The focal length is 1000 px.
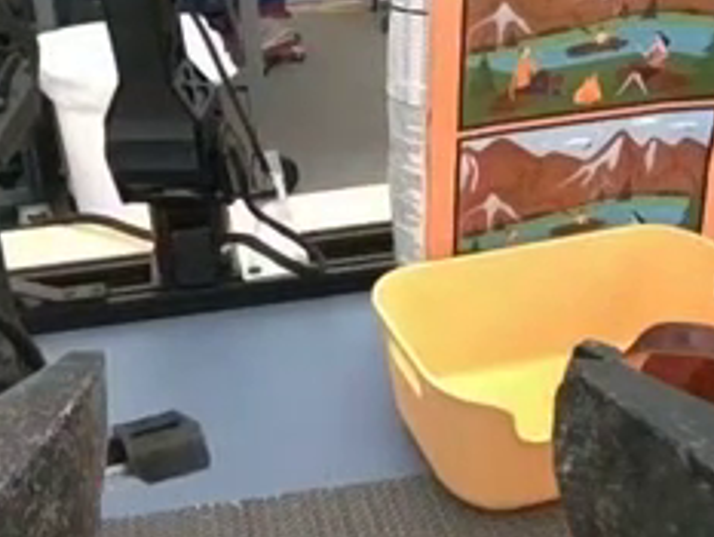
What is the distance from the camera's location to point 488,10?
1.747ft

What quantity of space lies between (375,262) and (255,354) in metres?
0.123

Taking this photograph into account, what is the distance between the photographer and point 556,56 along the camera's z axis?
0.559 m

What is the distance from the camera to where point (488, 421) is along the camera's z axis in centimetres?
47.3

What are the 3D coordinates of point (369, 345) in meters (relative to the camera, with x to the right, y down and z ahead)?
(0.006, 0.049, 0.651)

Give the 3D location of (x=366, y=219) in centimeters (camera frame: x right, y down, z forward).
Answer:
(0.5, -4.0, 80.7)

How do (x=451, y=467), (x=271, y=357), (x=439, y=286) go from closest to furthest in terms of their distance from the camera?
(x=451, y=467) → (x=439, y=286) → (x=271, y=357)

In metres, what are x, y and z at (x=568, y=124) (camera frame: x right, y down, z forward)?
(0.119, -0.083, 0.584)

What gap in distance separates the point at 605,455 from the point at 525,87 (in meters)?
0.486

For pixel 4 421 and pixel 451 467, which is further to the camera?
pixel 451 467

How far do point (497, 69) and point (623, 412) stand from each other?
1.568ft

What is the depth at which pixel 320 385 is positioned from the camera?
2.016 ft

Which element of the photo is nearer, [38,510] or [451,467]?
[38,510]

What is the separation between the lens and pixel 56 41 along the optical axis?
2349mm

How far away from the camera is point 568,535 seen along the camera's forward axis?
19.74 inches

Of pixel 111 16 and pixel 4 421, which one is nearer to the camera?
pixel 4 421

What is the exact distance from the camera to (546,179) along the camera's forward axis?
59.9cm

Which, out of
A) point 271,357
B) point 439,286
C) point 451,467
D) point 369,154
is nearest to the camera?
point 451,467

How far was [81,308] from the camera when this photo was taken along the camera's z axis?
0.677 meters

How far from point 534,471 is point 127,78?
34.4cm

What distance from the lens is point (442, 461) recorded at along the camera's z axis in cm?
51.1

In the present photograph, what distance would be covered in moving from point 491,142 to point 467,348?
122mm

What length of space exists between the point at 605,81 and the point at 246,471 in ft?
0.971
